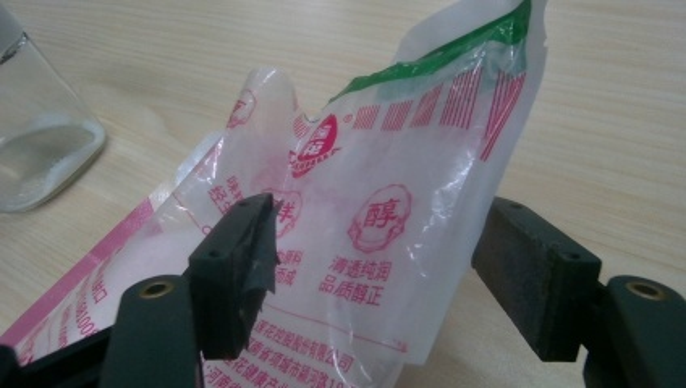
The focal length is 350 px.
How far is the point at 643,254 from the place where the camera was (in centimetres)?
14.9

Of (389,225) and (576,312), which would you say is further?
(389,225)

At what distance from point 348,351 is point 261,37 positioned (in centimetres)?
27.7

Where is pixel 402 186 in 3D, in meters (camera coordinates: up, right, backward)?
(0.002, 0.017, -0.098)

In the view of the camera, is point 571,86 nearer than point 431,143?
No

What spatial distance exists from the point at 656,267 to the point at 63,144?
294 mm

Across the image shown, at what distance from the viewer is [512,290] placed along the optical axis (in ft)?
0.270

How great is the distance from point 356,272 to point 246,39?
0.867 feet

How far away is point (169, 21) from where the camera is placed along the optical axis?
1.059ft

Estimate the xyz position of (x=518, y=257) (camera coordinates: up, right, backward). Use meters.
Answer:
(-0.015, 0.040, -0.080)

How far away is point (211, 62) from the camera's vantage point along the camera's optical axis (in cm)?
27.2

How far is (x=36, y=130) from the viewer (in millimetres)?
178

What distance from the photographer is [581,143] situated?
0.630ft

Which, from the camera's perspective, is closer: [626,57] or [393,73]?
[393,73]

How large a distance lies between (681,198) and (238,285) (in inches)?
8.11

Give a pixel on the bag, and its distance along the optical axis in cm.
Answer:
(389, 212), 9.4 cm

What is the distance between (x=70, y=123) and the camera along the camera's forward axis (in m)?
0.194

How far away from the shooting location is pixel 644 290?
0.208ft
